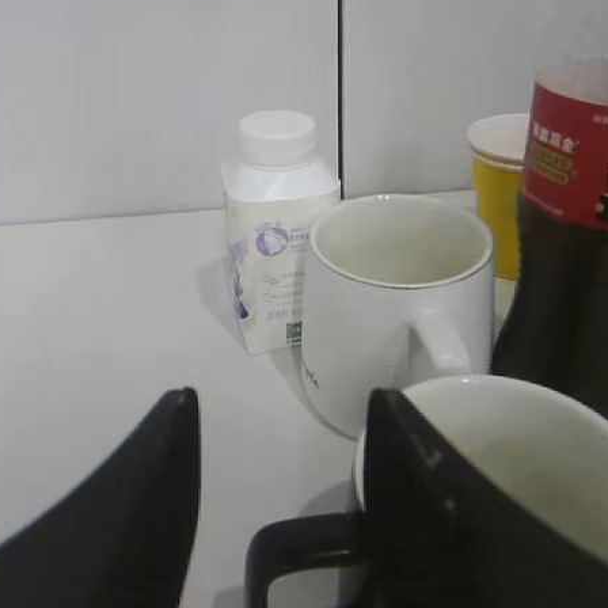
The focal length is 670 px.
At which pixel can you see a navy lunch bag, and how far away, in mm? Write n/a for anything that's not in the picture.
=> n/a
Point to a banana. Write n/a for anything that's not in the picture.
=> n/a
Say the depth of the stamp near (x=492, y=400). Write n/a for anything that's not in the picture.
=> n/a
